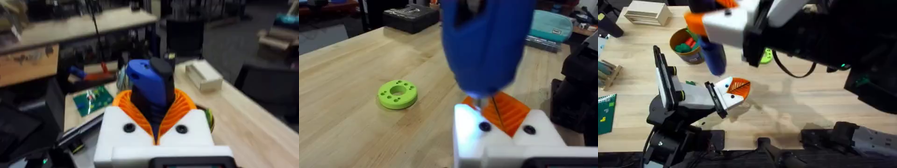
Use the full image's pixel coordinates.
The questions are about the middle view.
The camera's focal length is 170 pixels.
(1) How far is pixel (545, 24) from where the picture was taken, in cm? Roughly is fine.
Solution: 72
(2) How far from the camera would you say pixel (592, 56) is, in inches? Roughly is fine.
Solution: 14
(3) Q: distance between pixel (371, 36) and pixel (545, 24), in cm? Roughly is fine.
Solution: 71
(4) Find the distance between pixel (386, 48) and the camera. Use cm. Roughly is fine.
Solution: 60
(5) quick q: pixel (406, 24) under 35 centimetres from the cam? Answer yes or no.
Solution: No.
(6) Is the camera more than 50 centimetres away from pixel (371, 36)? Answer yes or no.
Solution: Yes.
